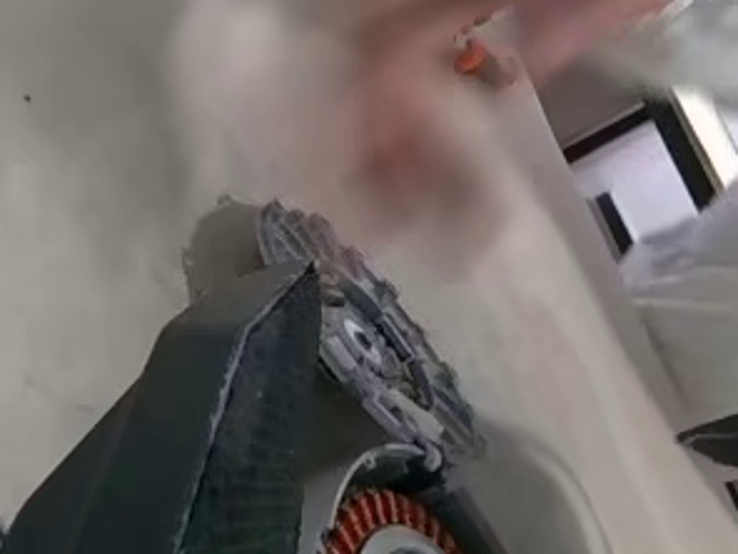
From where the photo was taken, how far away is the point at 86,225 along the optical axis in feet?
0.71

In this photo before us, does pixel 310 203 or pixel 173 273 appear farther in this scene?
pixel 310 203

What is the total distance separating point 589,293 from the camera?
0.57 metres

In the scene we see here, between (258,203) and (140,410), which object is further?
(258,203)

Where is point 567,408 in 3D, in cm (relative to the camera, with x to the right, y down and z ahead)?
(9.0, 6.0, 44.1)

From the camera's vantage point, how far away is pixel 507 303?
0.43 meters

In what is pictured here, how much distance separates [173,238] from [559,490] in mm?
214

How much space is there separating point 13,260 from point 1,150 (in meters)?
0.03

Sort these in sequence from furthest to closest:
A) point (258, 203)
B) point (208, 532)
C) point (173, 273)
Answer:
point (258, 203), point (173, 273), point (208, 532)

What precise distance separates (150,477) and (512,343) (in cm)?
35.6

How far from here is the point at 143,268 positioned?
0.23m

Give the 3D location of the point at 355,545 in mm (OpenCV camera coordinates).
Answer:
(-3, 58, 215)

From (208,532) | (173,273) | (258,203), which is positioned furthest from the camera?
(258,203)

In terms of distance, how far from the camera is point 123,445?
7.0 centimetres

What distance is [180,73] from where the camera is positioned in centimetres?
27.8

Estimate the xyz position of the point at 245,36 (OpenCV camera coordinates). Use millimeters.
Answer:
(-40, -79, 321)

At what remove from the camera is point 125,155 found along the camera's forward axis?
0.24 metres

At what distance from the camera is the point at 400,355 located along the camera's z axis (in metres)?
0.28

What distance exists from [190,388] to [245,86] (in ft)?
0.80

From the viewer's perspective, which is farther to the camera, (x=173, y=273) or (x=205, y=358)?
(x=173, y=273)

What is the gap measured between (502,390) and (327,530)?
7.29 inches

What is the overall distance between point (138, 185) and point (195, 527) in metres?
0.18

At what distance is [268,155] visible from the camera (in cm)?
30.0
